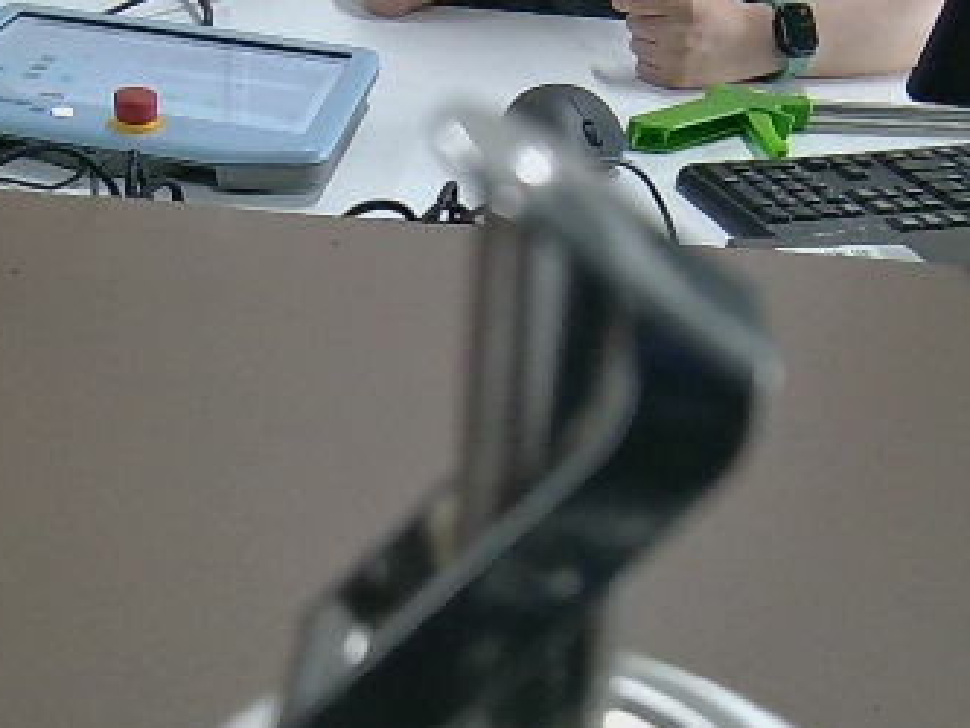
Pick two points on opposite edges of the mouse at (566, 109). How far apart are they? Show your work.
Real span ≈ 8.3 cm
Opposite edges: (529, 90), (627, 142)
Span in the image = √((627 - 529)² + (142 - 90)²) = 111 px
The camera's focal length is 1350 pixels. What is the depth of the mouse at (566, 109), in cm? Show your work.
Depth = focal length × real span / span in the image = 1350 × 8.3 / 111 = 100.9 cm
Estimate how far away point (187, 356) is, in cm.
51.2
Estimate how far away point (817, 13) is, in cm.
112.7
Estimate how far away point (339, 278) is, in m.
0.572
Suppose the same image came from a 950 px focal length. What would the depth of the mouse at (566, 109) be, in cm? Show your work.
Depth = focal length × real span / span in the image = 950 × 8.3 / 111 = 71.0 cm
